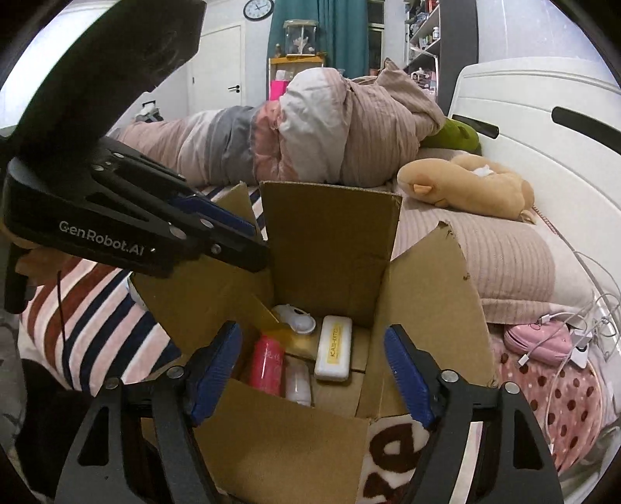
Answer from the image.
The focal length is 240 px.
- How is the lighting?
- The room is evenly lit and fairly bright.
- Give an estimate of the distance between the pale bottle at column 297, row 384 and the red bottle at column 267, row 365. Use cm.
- Taking depth into account, the pale bottle at column 297, row 384 and the red bottle at column 267, row 365 are 3.8 cm apart.
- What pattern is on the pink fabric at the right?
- Dark polka dots
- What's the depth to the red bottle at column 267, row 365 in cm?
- The picture puts the red bottle at column 267, row 365 at a depth of 22.7 cm.
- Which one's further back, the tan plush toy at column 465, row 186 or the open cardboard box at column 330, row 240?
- Measured from the camera, the farther of the tan plush toy at column 465, row 186 and the open cardboard box at column 330, row 240 is the tan plush toy.
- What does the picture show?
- An open cardboard box holding a few small containers sits on a bed among bedding and plush toys, with black gripper parts in the foreground.
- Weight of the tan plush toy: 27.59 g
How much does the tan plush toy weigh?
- 27.59 g
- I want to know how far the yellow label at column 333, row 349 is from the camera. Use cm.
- The picture puts the yellow label at column 333, row 349 at a depth of 24.5 cm.
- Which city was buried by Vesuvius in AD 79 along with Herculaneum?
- Pompeii was buried by the eruption.
